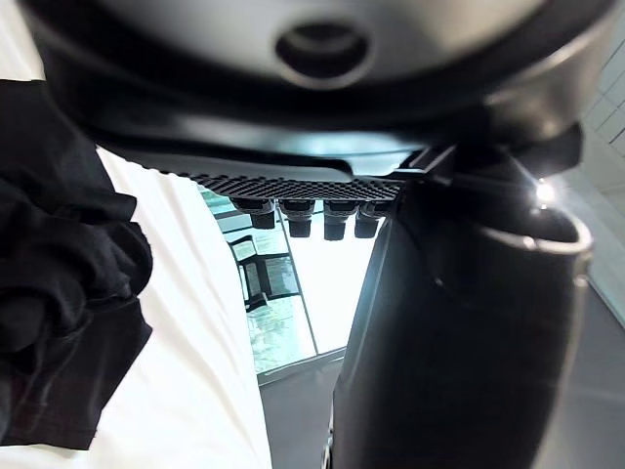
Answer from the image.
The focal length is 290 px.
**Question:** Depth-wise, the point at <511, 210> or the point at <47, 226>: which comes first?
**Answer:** The point at <511, 210>

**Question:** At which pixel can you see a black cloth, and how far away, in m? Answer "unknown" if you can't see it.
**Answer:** <59, 294>, 0.18 m

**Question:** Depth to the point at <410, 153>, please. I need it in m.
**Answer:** Around 0.05 m

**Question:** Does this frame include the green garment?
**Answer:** No

